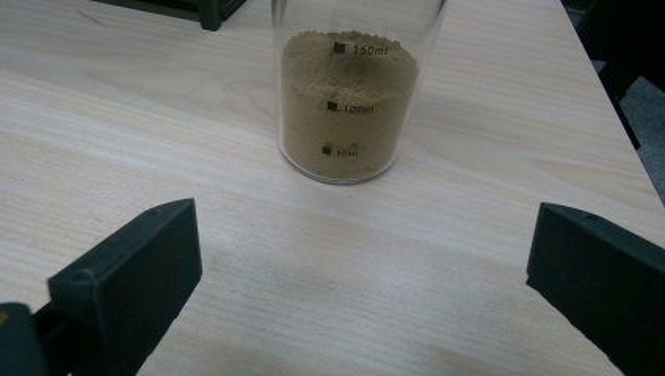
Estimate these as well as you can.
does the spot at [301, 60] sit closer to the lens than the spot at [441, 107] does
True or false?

True

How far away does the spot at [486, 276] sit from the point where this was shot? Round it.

Around 5 in

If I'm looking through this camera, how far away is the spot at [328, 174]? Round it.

Around 6 in

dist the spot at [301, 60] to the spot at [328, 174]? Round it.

Around 2 in

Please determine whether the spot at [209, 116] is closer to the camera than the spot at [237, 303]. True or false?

False

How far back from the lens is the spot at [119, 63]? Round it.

Around 8 in

